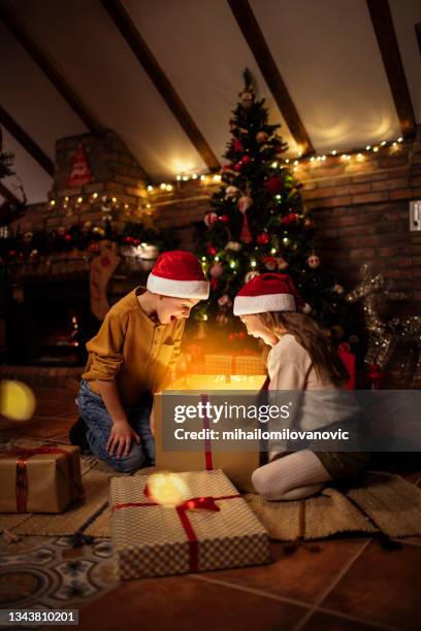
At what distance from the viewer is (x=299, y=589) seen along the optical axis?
128 centimetres

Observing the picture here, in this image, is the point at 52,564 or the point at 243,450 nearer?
the point at 52,564

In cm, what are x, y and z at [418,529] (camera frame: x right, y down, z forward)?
(61, 62, 160)

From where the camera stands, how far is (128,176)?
5484 mm

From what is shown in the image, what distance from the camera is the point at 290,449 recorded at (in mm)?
1899

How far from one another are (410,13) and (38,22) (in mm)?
3013

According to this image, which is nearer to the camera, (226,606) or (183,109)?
(226,606)

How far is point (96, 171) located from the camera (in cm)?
539

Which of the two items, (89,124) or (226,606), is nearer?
(226,606)

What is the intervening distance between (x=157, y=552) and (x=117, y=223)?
13.9 ft

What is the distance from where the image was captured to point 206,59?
178 inches

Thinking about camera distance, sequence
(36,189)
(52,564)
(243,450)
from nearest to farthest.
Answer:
(52,564)
(243,450)
(36,189)

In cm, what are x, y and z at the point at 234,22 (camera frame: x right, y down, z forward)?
(19, -225, 421)

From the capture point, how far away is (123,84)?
16.1ft

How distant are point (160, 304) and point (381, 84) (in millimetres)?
3112

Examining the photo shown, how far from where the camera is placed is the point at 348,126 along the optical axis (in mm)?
4543

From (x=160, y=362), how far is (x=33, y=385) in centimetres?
318

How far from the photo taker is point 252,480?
1869 millimetres

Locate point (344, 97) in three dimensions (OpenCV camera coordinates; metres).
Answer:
(1.07, -1.74, 4.38)

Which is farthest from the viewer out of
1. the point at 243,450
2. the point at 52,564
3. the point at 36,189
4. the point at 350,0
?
the point at 36,189

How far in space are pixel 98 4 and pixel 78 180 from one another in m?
1.61

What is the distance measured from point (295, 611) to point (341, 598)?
0.12 meters

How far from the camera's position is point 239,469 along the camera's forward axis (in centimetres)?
189
